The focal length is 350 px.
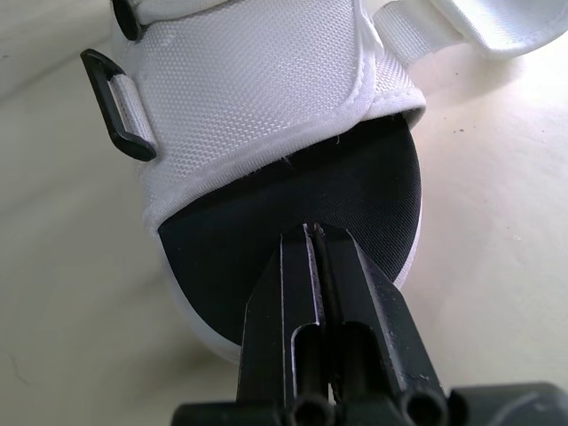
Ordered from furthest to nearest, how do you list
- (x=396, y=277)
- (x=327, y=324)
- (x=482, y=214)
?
1. (x=482, y=214)
2. (x=396, y=277)
3. (x=327, y=324)

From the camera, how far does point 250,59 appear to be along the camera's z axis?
100 millimetres

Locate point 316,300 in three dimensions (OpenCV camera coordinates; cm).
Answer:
(0.6, 1.6, 6.5)

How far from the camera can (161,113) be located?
0.101m

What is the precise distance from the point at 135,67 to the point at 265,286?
8.5 centimetres

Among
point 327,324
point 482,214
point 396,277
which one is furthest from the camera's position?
point 482,214

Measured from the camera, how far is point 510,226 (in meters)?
0.125

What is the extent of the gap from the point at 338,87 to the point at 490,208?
0.076 metres

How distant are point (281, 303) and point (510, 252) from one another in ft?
0.322

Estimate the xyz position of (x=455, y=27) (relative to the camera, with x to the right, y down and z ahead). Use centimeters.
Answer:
(5.5, -6.1, 11.2)

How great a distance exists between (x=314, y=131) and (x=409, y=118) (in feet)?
0.136

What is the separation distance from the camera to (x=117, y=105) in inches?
3.85

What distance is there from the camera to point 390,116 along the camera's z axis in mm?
112

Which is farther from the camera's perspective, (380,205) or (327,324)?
(380,205)

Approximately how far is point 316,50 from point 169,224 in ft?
0.218

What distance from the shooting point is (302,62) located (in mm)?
100

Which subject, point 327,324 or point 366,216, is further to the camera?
point 366,216

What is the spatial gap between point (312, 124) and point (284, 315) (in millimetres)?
54

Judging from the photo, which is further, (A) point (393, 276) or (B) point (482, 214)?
(B) point (482, 214)

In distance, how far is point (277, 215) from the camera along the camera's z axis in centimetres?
10.2

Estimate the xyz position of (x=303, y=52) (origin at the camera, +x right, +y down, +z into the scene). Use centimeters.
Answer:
(0.5, -4.7, 10.1)

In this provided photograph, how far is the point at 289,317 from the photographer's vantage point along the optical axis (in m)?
0.061

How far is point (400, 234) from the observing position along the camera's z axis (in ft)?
0.329
